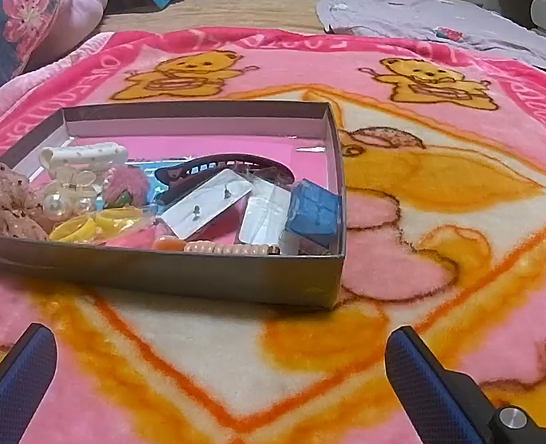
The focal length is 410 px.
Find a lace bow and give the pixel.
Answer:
(2, 206)

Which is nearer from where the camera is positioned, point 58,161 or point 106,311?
point 106,311

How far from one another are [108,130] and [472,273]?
0.380 metres

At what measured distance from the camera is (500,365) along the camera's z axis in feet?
0.643

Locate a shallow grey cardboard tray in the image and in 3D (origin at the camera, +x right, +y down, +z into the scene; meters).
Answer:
(158, 269), at (-0.065, 0.027, 0.225)

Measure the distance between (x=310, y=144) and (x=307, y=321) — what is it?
212 mm

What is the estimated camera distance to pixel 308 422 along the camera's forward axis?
0.176 m

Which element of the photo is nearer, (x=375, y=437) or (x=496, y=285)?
(x=375, y=437)

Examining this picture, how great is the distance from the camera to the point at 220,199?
0.940 feet

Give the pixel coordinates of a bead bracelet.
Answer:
(231, 249)

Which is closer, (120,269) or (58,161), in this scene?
(120,269)

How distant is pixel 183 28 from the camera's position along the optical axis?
92.2 cm

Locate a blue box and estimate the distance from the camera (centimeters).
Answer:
[314,212], 25.4 centimeters

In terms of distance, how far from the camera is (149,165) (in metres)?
0.365

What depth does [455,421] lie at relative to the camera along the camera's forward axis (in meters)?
0.073

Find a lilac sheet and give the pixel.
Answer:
(457,26)

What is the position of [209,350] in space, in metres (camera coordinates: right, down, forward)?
(-0.033, 0.069, 0.211)

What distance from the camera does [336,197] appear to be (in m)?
0.274

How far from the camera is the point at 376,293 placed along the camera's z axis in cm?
24.7

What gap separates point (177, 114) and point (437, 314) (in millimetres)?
314

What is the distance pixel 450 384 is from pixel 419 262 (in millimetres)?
194

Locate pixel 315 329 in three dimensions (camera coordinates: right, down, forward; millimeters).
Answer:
(25, 61, 225)
